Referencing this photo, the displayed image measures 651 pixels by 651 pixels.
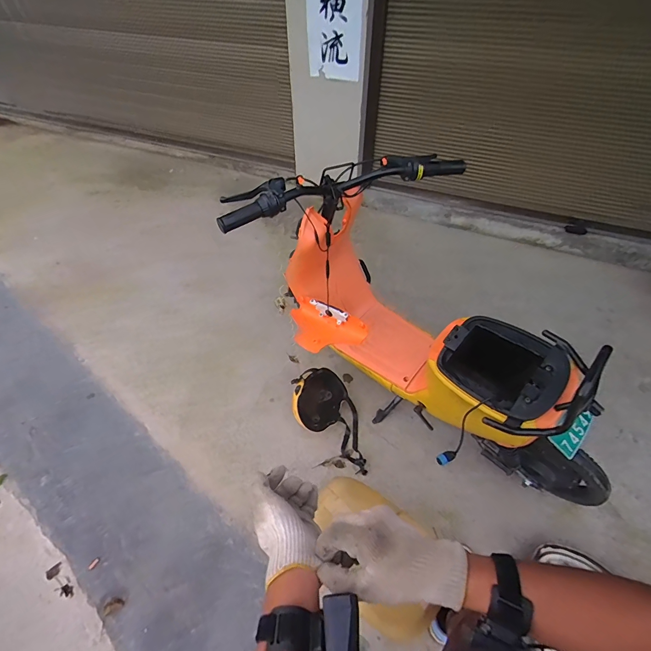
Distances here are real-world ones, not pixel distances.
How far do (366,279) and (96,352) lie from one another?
1306 mm

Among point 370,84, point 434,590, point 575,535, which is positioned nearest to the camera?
point 434,590

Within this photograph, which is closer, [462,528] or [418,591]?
[418,591]

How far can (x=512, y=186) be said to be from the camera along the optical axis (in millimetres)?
2228

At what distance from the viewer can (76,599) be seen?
110.7cm

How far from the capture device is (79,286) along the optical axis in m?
1.92

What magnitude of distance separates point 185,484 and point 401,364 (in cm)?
92.9

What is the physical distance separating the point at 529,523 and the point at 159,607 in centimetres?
125.6

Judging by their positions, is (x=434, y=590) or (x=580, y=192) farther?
(x=580, y=192)

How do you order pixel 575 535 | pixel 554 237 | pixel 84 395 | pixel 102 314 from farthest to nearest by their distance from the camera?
1. pixel 554 237
2. pixel 102 314
3. pixel 84 395
4. pixel 575 535

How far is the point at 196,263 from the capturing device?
2.16 meters

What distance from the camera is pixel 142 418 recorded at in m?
1.47

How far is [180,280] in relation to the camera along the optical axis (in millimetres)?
2028

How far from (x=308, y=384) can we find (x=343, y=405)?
0.561 feet

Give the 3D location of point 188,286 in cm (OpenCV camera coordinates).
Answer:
(-77.4, -22.2, 201.9)

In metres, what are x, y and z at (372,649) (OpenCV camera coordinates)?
(0.137, 0.945, 1.044)

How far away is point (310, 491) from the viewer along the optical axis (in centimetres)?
51.1

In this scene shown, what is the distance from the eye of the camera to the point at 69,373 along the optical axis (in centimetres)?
161.6

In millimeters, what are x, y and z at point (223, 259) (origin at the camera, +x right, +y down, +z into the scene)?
(-634, -411, 2231)

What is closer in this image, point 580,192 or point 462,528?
point 462,528

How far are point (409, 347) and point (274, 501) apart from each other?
41.26 inches

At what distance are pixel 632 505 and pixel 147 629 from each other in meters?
1.67

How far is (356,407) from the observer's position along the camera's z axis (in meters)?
1.57
